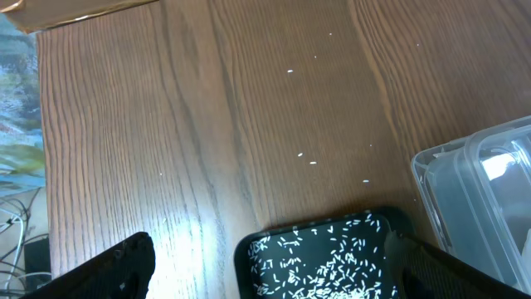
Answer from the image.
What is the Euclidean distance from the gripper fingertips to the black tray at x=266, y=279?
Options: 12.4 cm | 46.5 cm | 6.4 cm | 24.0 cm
24.0 cm

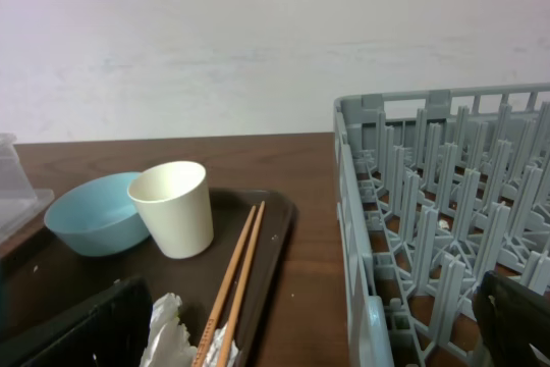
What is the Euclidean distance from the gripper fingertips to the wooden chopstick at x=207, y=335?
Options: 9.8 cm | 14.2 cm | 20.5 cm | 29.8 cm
20.5 cm

